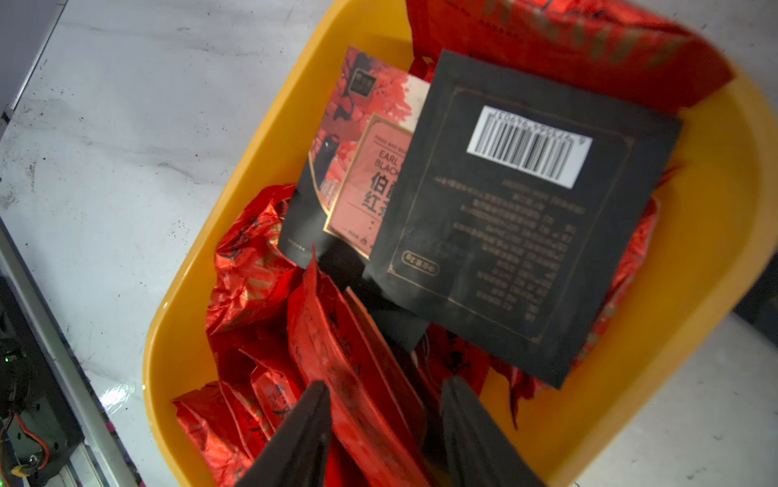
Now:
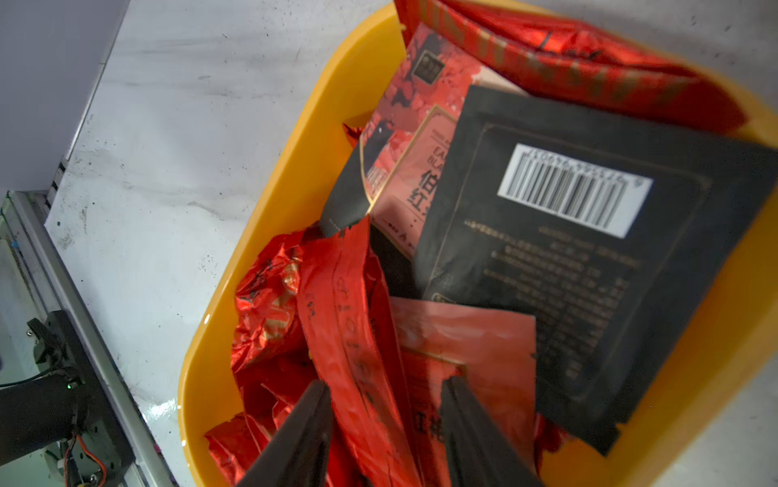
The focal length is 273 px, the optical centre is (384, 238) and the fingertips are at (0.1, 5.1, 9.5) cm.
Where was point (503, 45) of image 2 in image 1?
[511, 2]
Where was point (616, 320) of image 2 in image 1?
[566, 262]
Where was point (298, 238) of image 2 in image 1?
[287, 194]
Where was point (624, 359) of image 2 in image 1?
[573, 297]
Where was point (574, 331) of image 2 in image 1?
[532, 275]
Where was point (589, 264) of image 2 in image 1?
[545, 212]
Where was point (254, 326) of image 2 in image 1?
[234, 285]
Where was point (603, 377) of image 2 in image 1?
[556, 315]
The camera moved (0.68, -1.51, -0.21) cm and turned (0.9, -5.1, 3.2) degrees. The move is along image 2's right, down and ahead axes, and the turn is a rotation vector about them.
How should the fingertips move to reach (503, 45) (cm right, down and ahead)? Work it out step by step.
Match in image 1: (511, 2)
Lens distortion: small
Without the rotation = (511, 2) rotated by (-0.9, 5.1, -3.2) degrees = (526, -8)
Disparity in y = -8 − 45 = -53 px
Pixels from centre = -8 − 238 = -246 px
Depth = (focal length × move down − pixels from centre × move ahead) ÷ disparity = (273 × (-1.51) − (-246) × (-0.21)) ÷ (-53) = (-412.23 − 51.66) ÷ (-53) = -463.89 ÷ (-53) = 8.8 cm
Right of the camera ≈ 3.8 cm
Down from the camera ≈ -5.8 cm
From the fingertips = (right, down, depth) − fingertips = (3.8, -5.8, 8.8) − (0.1, 5.1, 9.5) = (3.7, -10.9, -0.7) cm
Between the fingers? no
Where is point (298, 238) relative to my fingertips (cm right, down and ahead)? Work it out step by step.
Match in image 1: (287, 194)
Lens distortion: small, but non-square pixels can throw off triangulation
Depth ≈ 13.1 cm
Right of the camera = (x − centre x) × depth ÷ focal length = (298 − 384) × 13.1 ÷ 273 = -4.1 cm
Down from the camera = (y − centre y) × depth ÷ focal length = (238 − 238) × 13.1 ÷ 273 = 0.0 cm
From the fingertips = (right, down, depth) − fingertips = (-4.1, 0.0, 13.1) − (0.1, 5.1, 9.5) = (-4.2, -5.1, 3.6) cm
Between the fingers? no
